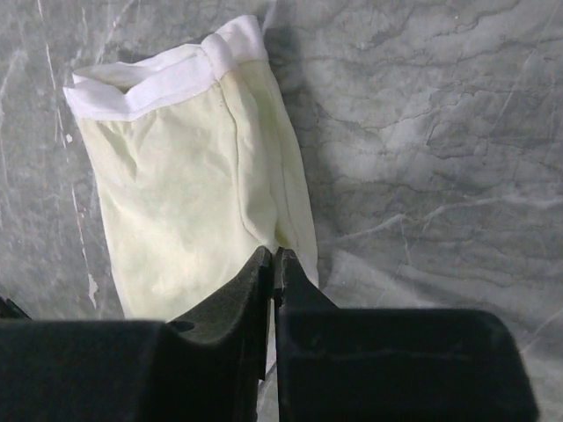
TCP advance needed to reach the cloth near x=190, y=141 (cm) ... 4.9
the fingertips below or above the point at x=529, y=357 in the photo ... above
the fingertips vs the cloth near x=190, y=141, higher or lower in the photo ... lower
